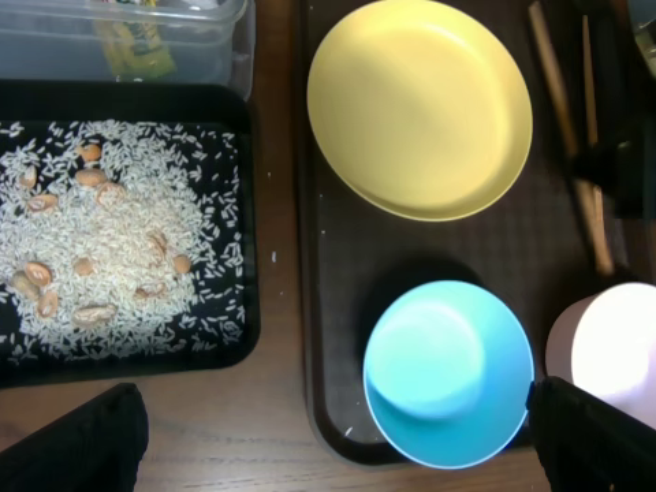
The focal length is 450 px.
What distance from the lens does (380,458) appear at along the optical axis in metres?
0.311

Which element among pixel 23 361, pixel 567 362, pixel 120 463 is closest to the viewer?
pixel 120 463

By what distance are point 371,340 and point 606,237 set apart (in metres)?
0.237

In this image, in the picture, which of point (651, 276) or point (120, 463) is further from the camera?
point (651, 276)

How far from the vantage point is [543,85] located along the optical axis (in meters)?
0.389

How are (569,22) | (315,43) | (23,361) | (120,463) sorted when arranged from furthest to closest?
(569,22), (315,43), (23,361), (120,463)

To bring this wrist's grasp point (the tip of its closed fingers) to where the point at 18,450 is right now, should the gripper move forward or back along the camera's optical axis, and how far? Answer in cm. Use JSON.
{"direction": "back", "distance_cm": 2.7}

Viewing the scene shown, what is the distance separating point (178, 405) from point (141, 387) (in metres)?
0.027

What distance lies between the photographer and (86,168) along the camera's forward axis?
12.14 inches

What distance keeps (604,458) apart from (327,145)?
0.291 m

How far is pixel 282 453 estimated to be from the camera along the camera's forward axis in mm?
305

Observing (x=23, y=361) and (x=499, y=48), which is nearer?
(x=23, y=361)

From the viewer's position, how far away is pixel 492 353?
0.317m

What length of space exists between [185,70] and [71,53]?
65 mm

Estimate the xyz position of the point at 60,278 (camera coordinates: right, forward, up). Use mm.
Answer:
(-177, 294, -21)

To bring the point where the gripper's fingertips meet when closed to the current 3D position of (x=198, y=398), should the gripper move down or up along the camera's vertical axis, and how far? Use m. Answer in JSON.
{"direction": "down", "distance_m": 0.069}

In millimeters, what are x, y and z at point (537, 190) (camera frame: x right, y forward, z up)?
(177, 371, 47)

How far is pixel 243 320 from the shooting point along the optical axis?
312 millimetres

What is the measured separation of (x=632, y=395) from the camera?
350mm

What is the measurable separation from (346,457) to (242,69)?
0.959 ft

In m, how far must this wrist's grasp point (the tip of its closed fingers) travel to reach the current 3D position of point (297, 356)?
0.227

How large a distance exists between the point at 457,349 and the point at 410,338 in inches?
1.43

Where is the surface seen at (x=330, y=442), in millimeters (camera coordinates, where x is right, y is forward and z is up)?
(1, 306, -136)

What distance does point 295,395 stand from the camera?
0.312 m

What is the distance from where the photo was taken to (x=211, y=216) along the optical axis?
31.9 centimetres

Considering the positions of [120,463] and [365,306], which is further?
[365,306]

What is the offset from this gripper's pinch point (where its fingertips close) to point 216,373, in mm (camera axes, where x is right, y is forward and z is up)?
(-77, 210, -54)
